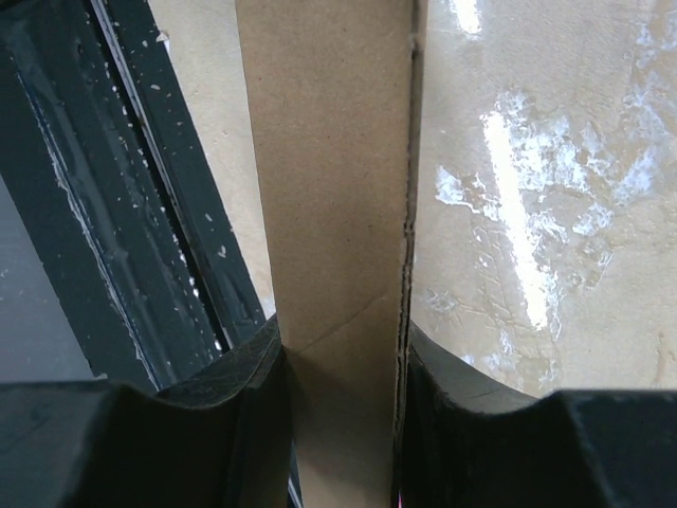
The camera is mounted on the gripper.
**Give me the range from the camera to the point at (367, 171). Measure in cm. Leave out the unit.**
8.0

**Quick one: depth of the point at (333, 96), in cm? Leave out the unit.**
7.5

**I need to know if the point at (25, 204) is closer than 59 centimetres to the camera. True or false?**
true

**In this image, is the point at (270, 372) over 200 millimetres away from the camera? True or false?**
false

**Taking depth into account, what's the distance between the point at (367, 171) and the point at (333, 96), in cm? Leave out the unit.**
1.5

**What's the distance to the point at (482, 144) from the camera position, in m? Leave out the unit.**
0.235

